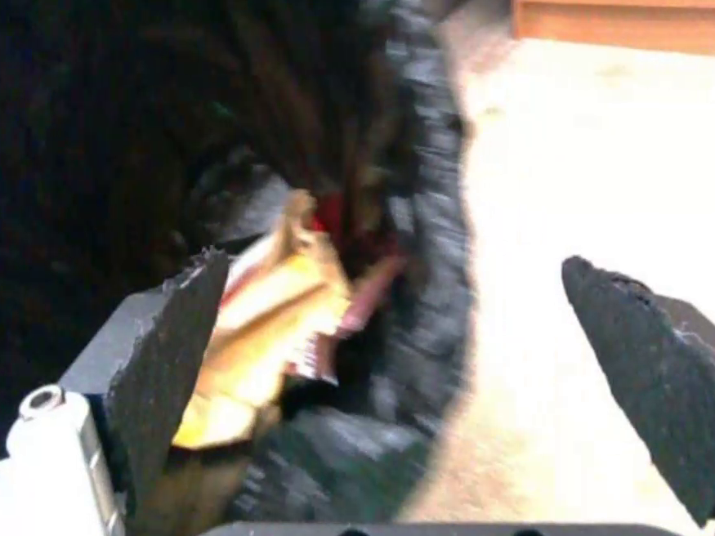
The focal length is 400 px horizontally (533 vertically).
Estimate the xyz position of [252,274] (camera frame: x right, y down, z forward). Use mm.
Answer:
(-83, 4, 312)

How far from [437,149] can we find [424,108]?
0.57 inches

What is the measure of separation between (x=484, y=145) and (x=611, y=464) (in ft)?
1.299

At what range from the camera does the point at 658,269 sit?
40.2 centimetres

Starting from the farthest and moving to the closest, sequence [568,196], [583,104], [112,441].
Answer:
[583,104] → [568,196] → [112,441]

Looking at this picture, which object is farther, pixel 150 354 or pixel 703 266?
pixel 703 266

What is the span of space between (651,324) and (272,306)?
24.8 centimetres

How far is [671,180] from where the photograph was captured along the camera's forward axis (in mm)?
471

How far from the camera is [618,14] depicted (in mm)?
652

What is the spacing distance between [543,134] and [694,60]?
0.257m

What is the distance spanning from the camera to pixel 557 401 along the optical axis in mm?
350

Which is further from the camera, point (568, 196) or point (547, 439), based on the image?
point (568, 196)

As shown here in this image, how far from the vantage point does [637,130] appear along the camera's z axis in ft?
1.771

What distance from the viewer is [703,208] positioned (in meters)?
0.433

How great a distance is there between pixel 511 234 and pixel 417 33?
0.359 metres

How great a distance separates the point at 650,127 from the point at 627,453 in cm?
38.8

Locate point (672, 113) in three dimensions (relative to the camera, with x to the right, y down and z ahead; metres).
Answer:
(0.438, -0.161, 0.542)

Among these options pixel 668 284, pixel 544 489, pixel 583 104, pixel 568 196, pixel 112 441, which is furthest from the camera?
pixel 583 104

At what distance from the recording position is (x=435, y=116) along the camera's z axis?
0.547 feet

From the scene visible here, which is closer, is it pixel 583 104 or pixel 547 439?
pixel 547 439

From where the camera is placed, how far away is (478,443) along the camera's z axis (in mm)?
346

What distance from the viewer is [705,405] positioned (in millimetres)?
71

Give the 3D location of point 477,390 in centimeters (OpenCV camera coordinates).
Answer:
(11.5, 8.8, 37.8)
